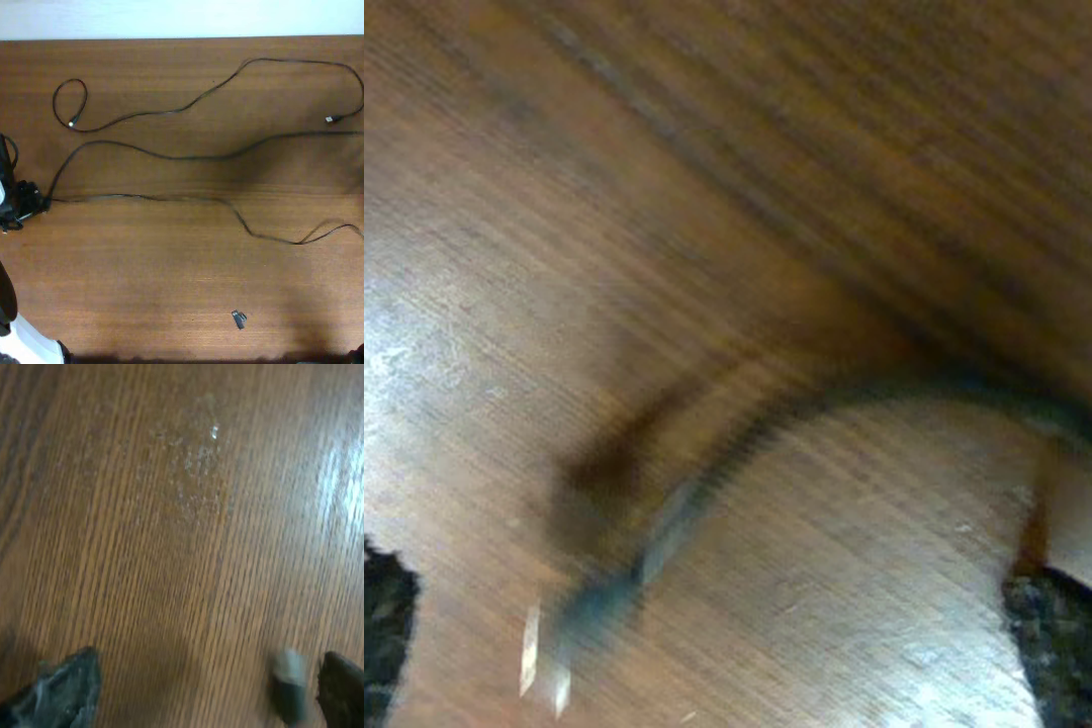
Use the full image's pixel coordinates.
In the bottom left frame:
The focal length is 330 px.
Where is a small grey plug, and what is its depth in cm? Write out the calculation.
Position in the image: (288, 682)
Edges: (269, 688), (307, 687)
Size in pixels = sqrt((307 - 269)^2 + (688 - 687)^2) = 38 px
Real size ≈ 1.7 cm
Distance = focal length * real size / size in pixels = 330 * 1.7 / 38 = 14.8 cm
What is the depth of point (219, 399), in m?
0.138
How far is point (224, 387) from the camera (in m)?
0.138
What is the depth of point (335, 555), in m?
0.146
